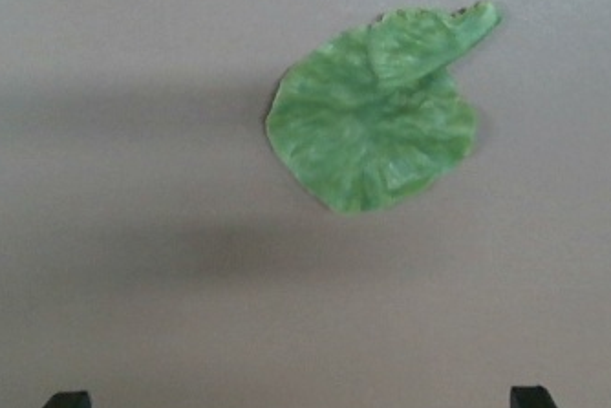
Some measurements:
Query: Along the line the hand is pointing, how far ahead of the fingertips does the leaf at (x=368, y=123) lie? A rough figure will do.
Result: 26 centimetres along the approach axis.
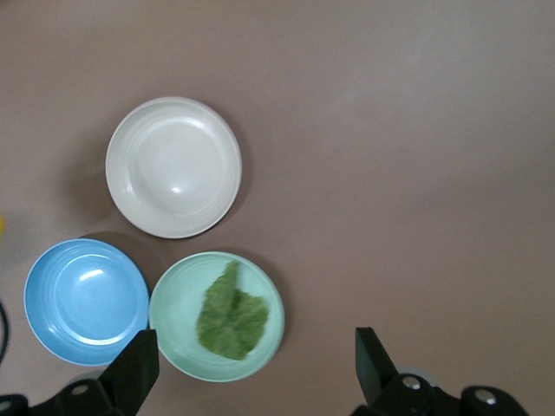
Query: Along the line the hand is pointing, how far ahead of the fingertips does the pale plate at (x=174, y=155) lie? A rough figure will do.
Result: 33 centimetres along the approach axis.
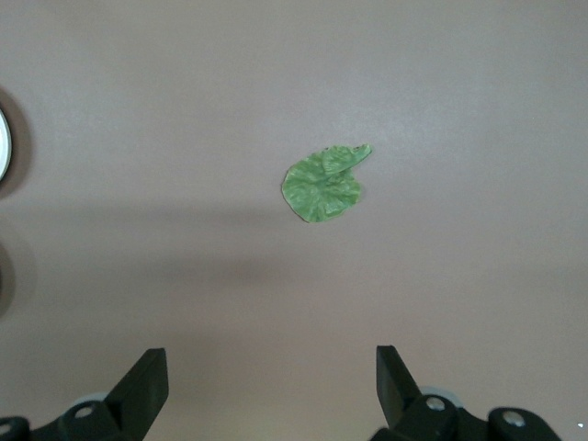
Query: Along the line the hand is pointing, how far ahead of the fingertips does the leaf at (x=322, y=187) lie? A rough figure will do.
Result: 39 centimetres along the approach axis.
